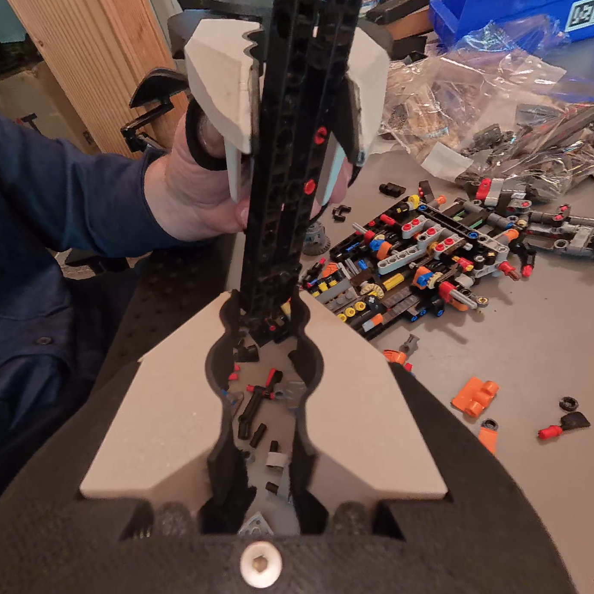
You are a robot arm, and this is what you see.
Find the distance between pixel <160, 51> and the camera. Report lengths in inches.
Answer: 28.6 in
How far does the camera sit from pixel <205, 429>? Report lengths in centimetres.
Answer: 7.0 cm
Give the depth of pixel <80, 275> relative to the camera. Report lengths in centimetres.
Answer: 78.3 cm
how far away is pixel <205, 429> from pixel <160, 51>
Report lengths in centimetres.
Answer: 88.2 cm
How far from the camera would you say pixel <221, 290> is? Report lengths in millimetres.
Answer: 320 mm
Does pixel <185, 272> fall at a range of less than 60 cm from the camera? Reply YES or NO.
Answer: YES
